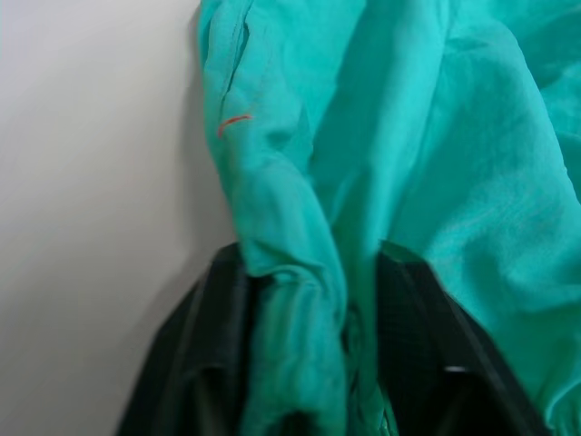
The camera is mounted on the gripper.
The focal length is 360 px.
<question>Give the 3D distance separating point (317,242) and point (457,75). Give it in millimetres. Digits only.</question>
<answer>85</answer>
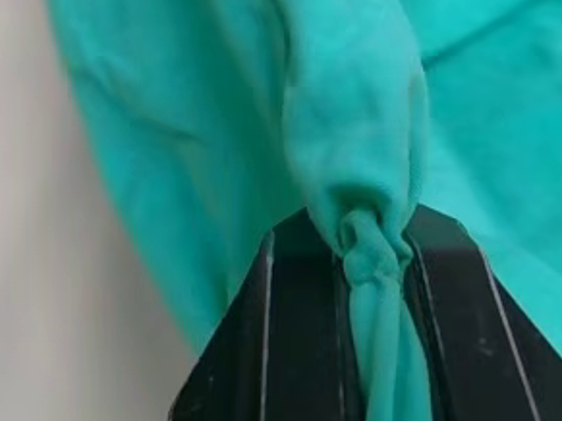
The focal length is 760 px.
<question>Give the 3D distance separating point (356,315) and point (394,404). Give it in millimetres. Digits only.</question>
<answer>8</answer>
